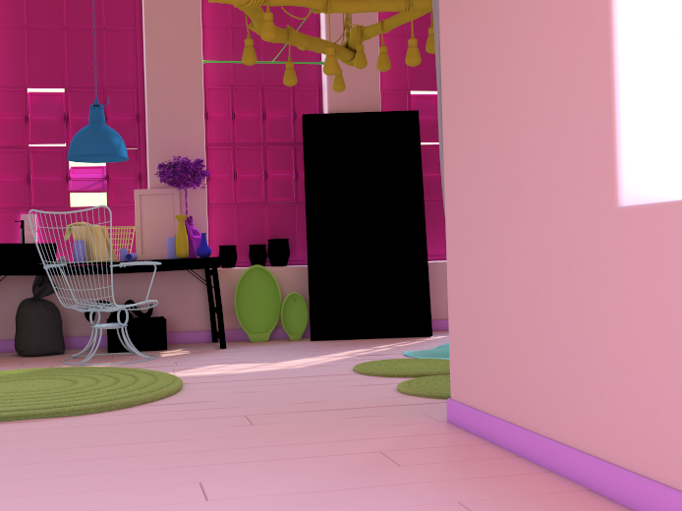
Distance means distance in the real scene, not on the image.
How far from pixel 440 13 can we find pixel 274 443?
6.93 ft

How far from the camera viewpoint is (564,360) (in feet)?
10.2

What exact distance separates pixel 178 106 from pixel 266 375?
3.45 m

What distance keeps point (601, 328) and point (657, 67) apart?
0.84 meters

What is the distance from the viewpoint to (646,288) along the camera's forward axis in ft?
8.67

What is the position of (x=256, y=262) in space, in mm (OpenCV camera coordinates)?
(-821, 72, 8460)

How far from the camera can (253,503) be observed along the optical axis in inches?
111

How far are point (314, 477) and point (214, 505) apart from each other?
461 millimetres

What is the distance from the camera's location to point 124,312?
304 inches

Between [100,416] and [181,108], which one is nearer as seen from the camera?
[100,416]

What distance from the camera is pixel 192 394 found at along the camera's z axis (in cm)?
513

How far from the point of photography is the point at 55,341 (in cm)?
744

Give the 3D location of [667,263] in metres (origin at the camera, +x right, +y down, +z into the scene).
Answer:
(0.92, 0.02, 2.54)

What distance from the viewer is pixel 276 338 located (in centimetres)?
845

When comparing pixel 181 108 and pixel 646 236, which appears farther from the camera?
pixel 181 108

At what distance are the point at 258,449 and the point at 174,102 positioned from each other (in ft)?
17.4

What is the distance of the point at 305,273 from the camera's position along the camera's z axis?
8.56 m

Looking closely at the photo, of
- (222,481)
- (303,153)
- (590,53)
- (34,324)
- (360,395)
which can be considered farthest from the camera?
(303,153)

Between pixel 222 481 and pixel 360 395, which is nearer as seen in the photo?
pixel 222 481

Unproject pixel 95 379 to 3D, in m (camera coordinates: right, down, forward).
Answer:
(-1.58, 0.80, 5.53)

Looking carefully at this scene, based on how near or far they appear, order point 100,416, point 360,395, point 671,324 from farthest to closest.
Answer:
point 360,395, point 100,416, point 671,324

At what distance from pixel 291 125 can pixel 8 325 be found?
335 cm

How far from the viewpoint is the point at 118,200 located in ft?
27.2
